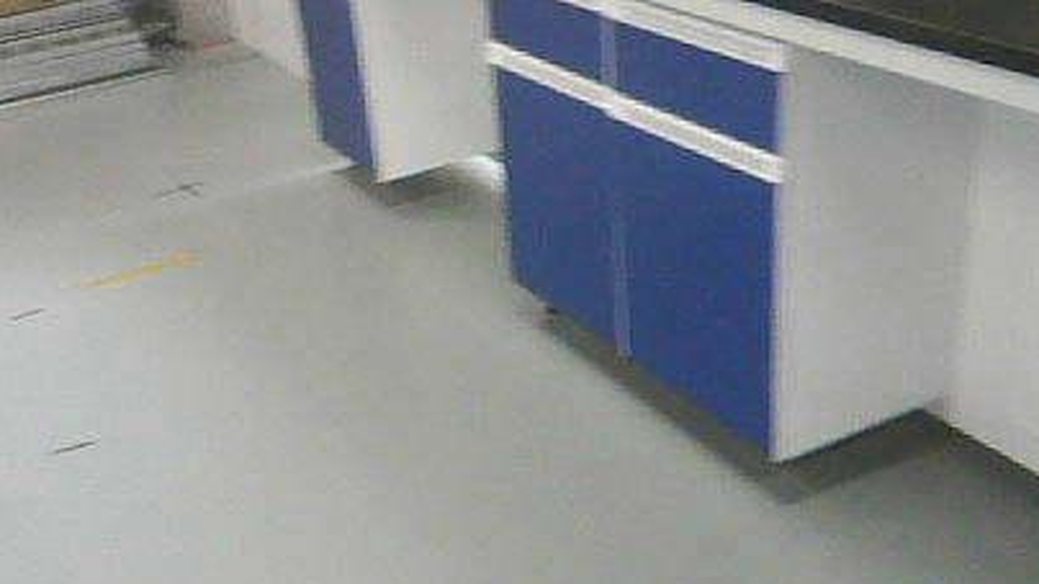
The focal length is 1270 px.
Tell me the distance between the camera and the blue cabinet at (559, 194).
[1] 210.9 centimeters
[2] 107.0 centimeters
1
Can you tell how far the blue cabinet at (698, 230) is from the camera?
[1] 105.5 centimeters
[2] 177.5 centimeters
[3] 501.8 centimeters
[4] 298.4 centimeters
2
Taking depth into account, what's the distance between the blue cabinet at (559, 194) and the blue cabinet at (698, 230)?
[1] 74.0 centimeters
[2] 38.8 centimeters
2
